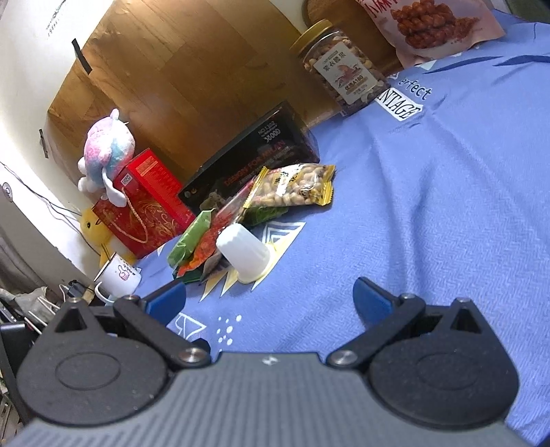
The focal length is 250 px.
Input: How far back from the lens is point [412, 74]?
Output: 0.286 m
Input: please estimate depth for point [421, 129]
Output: 0.196 m
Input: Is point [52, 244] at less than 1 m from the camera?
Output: yes
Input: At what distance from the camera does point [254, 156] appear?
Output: 0.324 m
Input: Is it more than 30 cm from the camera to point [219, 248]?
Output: no
